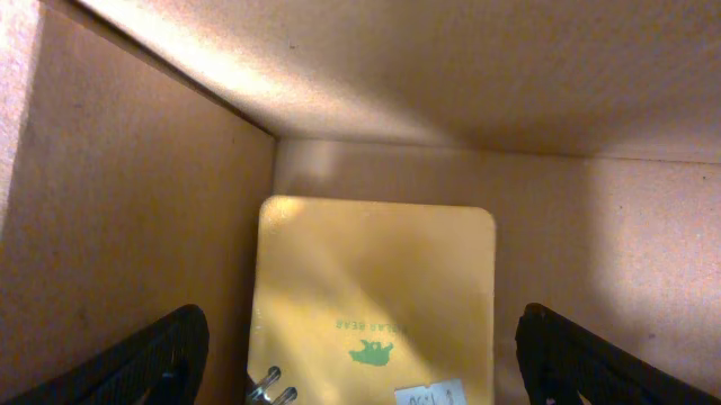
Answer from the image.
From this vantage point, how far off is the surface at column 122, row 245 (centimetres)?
around 8.1 cm
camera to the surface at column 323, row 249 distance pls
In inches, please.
around 4.9 in
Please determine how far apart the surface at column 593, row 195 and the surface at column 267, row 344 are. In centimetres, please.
around 12.5 cm
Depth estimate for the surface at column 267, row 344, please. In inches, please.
around 5.0 in
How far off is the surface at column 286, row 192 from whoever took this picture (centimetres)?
around 14.8 cm
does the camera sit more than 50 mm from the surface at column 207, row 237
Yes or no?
yes
